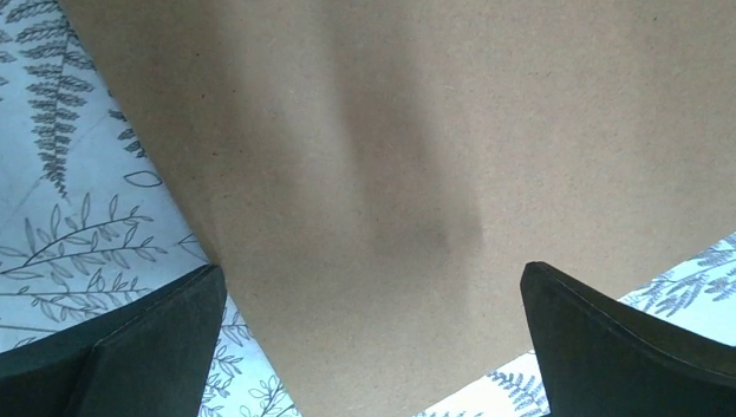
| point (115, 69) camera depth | 0.129 metres |
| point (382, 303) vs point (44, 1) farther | point (382, 303) |
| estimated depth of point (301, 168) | 0.149 metres |
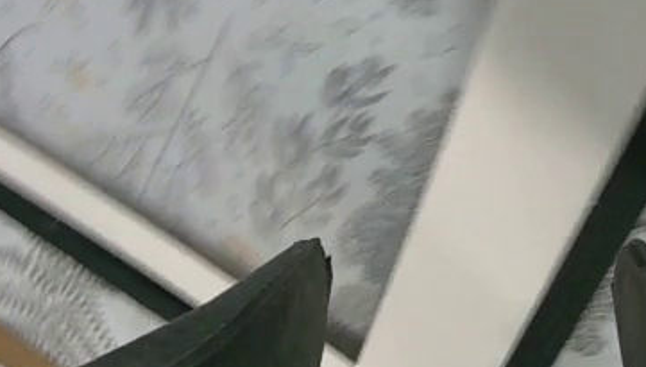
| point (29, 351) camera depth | 0.476 metres |
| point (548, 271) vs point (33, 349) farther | point (33, 349) |
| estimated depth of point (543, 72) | 0.228 metres |
